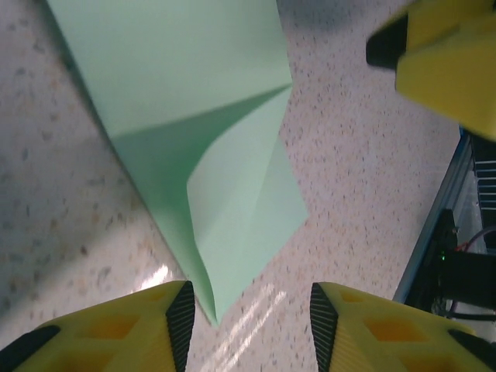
**Question:** Need depth of the paper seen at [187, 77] from the camera. Give it in centimetres. Reply in plain English.
**Answer:** 14.2 centimeters from the camera.

**Question:** To center the paper on the gripper's axis, what sideways and vertical motion is required (centimetres)? Reply in plain English.
**Answer:** Roughly 3.2 centimeters to the left and 5.4 centimeters up.

